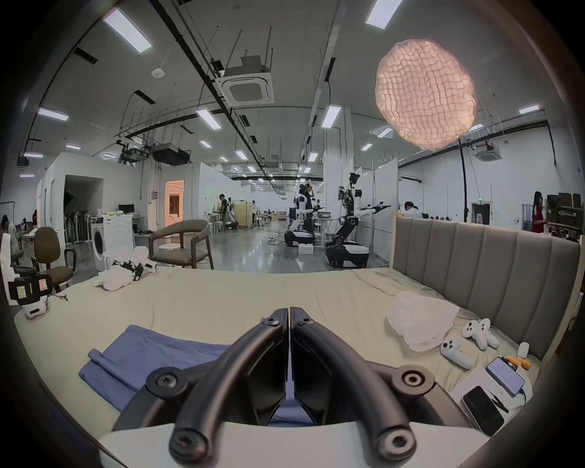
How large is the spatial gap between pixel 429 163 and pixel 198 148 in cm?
1067.8

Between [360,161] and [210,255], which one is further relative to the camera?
[360,161]

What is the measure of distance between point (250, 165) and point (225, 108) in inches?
170.16

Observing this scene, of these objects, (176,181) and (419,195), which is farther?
(419,195)

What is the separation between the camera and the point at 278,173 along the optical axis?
26.789ft

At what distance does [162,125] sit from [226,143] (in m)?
3.50

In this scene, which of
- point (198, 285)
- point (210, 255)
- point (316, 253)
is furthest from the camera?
point (316, 253)

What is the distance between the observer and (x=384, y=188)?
9.255 ft

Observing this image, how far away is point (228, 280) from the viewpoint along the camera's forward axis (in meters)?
0.88

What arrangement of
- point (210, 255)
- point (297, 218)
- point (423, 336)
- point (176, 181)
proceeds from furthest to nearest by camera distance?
1. point (176, 181)
2. point (297, 218)
3. point (210, 255)
4. point (423, 336)

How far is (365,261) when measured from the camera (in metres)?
2.57

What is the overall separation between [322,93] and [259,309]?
6339 mm

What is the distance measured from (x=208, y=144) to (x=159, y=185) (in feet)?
9.66

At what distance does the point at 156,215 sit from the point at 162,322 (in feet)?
26.39

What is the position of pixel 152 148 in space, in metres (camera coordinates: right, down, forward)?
(-5.432, -3.328, 4.689)

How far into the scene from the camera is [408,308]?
1.464 ft

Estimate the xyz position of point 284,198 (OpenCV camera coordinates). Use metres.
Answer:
(-0.416, -1.697, 8.097)

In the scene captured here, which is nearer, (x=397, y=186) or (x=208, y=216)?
(x=397, y=186)

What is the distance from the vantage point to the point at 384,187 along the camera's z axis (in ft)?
9.11

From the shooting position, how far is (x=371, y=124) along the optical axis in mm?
5823

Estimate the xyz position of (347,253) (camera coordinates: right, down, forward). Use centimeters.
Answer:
(82.4, 28.1, 253.7)

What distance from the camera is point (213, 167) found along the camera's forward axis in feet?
24.88

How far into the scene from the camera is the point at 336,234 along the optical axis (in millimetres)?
2821
